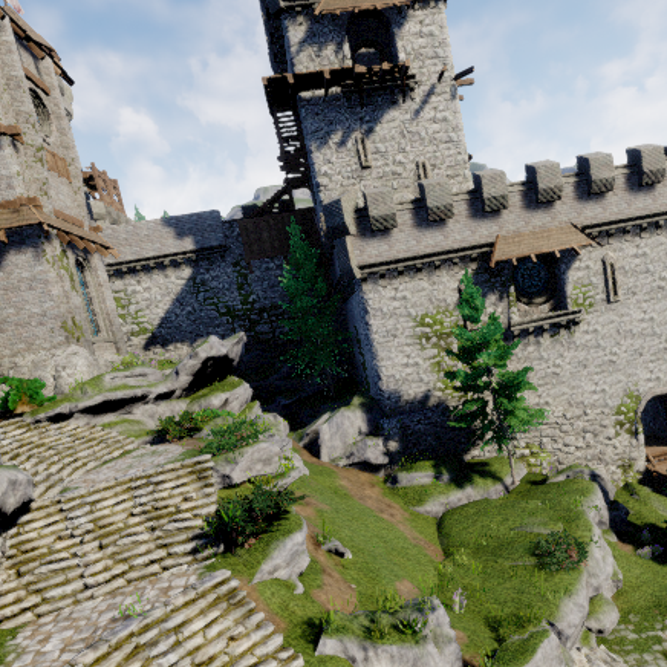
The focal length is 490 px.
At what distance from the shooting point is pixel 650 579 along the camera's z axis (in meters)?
17.7

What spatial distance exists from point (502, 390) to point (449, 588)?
9.60 m

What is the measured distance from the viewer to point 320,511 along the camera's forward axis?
17695 mm

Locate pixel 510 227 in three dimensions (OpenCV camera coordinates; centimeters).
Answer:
(955, -559, 2586)

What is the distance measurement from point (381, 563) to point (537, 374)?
1587cm

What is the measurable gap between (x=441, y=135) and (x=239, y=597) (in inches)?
1148

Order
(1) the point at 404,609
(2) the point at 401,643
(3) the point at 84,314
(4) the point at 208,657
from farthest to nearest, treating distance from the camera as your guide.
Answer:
(3) the point at 84,314, (1) the point at 404,609, (2) the point at 401,643, (4) the point at 208,657

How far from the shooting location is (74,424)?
2063cm

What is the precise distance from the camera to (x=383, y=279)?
26.1 meters

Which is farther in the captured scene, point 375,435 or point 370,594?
point 375,435

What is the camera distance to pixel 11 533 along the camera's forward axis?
42.7ft

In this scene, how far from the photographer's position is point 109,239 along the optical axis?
38.4m

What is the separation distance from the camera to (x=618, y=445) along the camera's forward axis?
26217 millimetres

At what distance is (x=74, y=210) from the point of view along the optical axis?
2652 cm

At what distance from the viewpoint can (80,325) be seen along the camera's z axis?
23.4m

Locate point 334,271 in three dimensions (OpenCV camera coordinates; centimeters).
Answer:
(31, -408, 3441)

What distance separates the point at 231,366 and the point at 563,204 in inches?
824

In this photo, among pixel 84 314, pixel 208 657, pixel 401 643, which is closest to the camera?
pixel 208 657

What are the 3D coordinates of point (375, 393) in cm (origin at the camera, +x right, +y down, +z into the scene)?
(247, 342, 2681)

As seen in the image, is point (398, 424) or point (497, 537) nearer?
point (497, 537)

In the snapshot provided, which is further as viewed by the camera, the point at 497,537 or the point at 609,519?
the point at 609,519

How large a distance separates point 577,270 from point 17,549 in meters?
27.0

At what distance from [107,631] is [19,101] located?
22.3 meters
